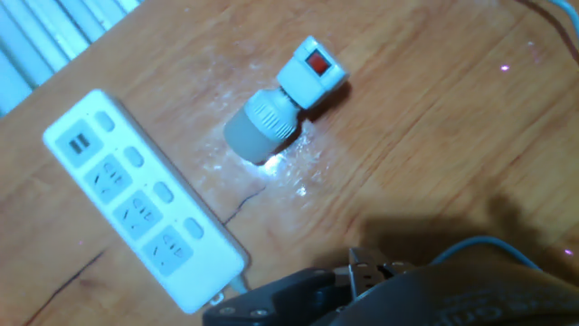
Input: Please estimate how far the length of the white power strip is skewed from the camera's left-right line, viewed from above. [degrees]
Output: 50
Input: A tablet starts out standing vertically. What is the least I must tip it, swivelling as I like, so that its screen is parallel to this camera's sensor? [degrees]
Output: 87
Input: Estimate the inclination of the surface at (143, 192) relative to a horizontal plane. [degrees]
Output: 2
